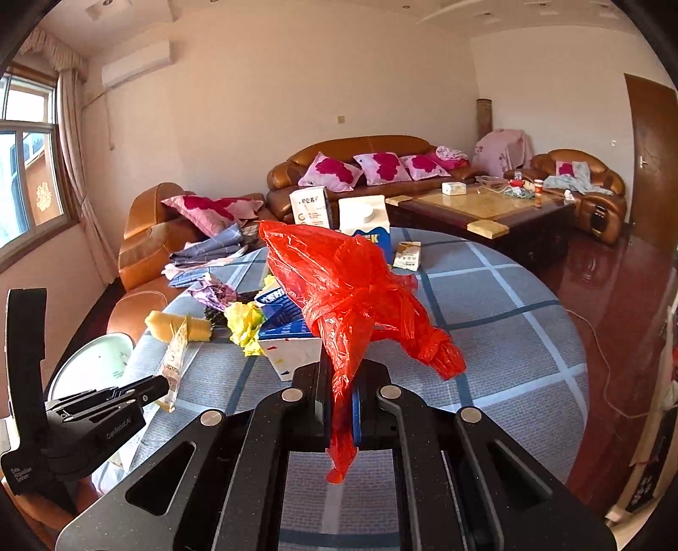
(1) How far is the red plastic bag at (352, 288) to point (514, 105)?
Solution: They're about 443.4 cm apart.
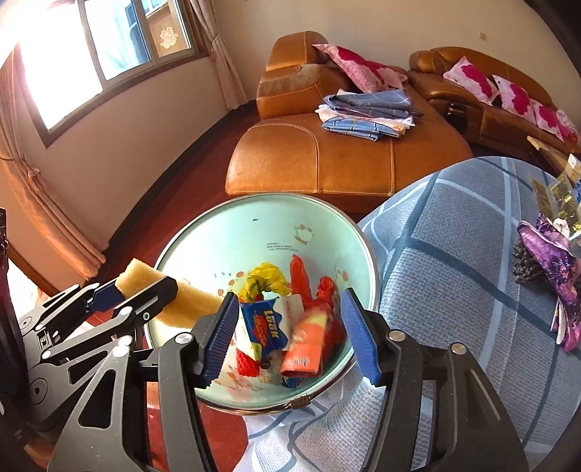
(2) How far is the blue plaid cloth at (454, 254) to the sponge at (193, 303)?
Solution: They're about 20.2 cm apart.
